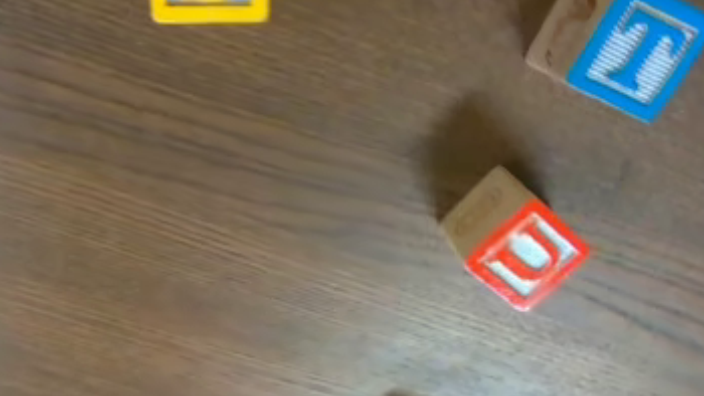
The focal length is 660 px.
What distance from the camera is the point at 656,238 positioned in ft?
0.825

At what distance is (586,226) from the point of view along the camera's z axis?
246 mm

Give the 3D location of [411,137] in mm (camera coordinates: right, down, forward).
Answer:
(19, -20, 224)

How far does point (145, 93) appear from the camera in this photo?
0.206 m

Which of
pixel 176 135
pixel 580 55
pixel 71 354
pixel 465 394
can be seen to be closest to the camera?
pixel 580 55

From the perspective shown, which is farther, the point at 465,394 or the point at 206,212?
the point at 465,394

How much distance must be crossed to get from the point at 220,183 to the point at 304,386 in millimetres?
93

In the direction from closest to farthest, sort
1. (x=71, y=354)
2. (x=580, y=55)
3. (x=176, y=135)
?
1. (x=580, y=55)
2. (x=176, y=135)
3. (x=71, y=354)

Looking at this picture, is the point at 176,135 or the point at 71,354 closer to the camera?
the point at 176,135

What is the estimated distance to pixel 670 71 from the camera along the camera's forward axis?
195 mm

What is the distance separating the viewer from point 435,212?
0.235m

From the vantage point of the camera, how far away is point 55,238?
21.9 centimetres

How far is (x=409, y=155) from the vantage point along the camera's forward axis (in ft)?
0.742

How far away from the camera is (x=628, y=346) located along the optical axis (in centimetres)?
26.9

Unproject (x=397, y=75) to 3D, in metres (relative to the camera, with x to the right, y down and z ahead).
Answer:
(0.014, -0.038, 0.215)

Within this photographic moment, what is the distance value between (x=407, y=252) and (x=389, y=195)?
2.3cm

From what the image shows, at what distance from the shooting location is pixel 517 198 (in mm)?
210

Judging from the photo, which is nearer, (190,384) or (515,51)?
(515,51)

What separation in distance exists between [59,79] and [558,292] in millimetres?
192

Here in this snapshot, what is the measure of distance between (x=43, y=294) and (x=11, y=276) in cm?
1.3

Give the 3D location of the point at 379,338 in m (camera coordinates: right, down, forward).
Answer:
(0.010, 0.055, 0.253)

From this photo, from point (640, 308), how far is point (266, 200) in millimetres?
151

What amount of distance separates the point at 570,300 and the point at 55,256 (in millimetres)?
192
